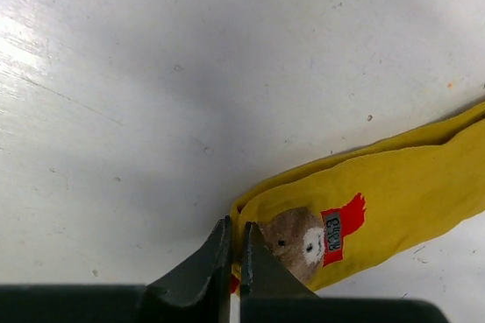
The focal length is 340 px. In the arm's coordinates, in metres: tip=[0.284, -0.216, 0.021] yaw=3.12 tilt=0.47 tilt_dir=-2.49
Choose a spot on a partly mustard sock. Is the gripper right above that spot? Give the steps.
Partly mustard sock: at (383, 198)
Where the gripper would land: (235, 217)
Offset right in the image ≈ 0.080 m
Offset up in the image ≈ -0.006 m (measured in the arm's xy plane; from this camera angle, the point appears above the landing spot)
Image right, in the arm's axes = (cos(yaw), sin(yaw)) = (cos(3.12), sin(3.12)) = (-1.000, 0.022)
Image up, in the arm's axes = (-sin(yaw), cos(yaw)) = (-0.022, -1.000)
Move = offset right · image right + offset up · image up = 0.080 · (-1.000, 0.022) + (-0.006) · (-0.022, -1.000) = (-0.080, 0.008) m
Target = tip + move = (0.284, -0.216) + (-0.080, 0.008) = (0.204, -0.208) m
Length of the move = √((-0.080)² + 0.008²) = 0.080 m
Lined up (within 0.02 m)? 0.080 ≥ 0.02, so no
